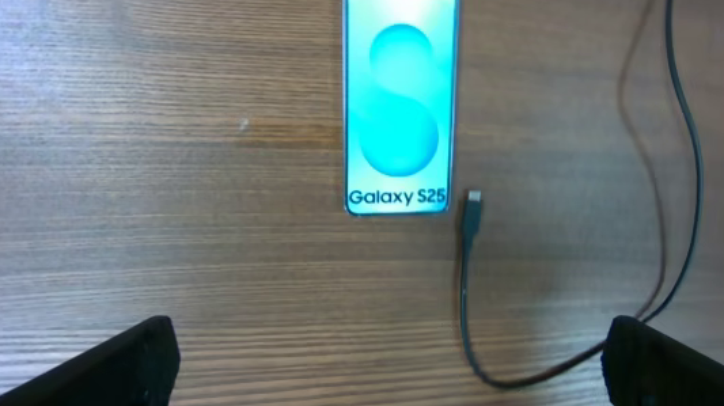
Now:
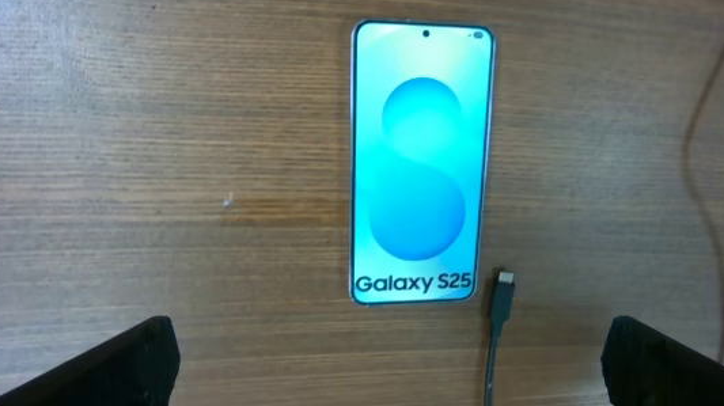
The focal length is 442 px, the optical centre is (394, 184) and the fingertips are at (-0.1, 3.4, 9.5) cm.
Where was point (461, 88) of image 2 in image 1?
[432, 34]
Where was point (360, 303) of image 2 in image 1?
[353, 214]
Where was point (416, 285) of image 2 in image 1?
[399, 199]
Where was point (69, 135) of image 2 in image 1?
[117, 68]
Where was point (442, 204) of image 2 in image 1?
[419, 129]
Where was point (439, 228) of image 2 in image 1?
[417, 150]
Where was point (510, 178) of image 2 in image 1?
[475, 111]
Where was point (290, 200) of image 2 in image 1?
[294, 126]
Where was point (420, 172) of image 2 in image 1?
[401, 103]
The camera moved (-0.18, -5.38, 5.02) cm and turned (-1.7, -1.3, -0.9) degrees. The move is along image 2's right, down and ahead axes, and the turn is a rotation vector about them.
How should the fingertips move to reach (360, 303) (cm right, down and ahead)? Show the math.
Same point in image 1: (353, 214)
Lens distortion: small
With the camera's turn undone = (353, 214) rotated by (1.7, 1.3, 0.9) degrees = (363, 200)
Disparity in y = 200 - 303 = -103 px
Pixels from centre = 200 - 184 = 16 px
Depth = (focal length * move down - pixels from centre * move ahead) / disparity = (442 * (-5.38) - 16 * 5.02) / (-103) = (-2377.96 - 80.32) / (-103) = -2458.28 / (-103) = 23.9 cm
Right of the camera = (x - centre x) * depth / focal length = (360 - 394) * 23.9 / 442 = -1.8 cm
Down from the camera = (y - centre y) * depth / focal length = (303 - 184) * 23.9 / 442 = 6.4 cm
Offset = (right, down, depth) - fingertips = (-1.8, 6.4, 23.9) - (-0.1, 3.4, 9.5) = (-1.7, 3.0, 14.4) cm
Between the fingers? no
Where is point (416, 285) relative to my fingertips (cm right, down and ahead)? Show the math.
Same point in image 1: (399, 199)
Lens distortion: small
With the camera's turn undone = (399, 199) rotated by (1.7, 1.3, 0.9) degrees = (409, 186)
Disparity in y = 186 - 285 = -99 px
Pixels from centre = 186 - 184 = 2 px
Depth = (focal length * move down - pixels from centre * move ahead) / disparity = (442 * (-5.38) - 2 * 5.02) / (-99) = (-2377.96 - 10.04) / (-99) = -2388 / (-99) = 24.1 cm
Right of the camera = (x - centre x) * depth / focal length = (416 - 394) * 24.1 / 442 = 1.2 cm
Down from the camera = (y - centre y) * depth / focal length = (285 - 184) * 24.1 / 442 = 5.5 cm
Offset = (right, down, depth) - fingertips = (1.2, 5.5, 24.1) - (-0.1, 3.4, 9.5) = (1.3, 2.1, 14.6) cm
Between the fingers? no
